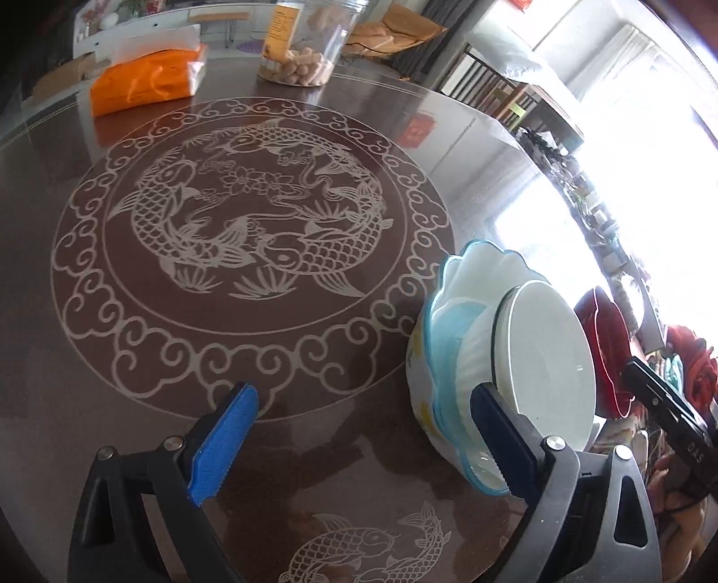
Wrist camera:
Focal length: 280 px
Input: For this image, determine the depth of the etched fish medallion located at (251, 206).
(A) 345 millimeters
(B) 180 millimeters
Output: B
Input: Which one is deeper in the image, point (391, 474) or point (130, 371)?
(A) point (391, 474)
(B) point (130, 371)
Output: A
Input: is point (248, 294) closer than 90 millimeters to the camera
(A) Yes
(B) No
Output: B
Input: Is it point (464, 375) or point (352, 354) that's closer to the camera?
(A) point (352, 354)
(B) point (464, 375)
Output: B
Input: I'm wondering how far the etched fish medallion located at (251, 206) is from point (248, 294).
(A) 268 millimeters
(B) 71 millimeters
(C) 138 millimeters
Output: B
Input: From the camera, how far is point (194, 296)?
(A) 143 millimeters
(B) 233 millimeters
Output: A
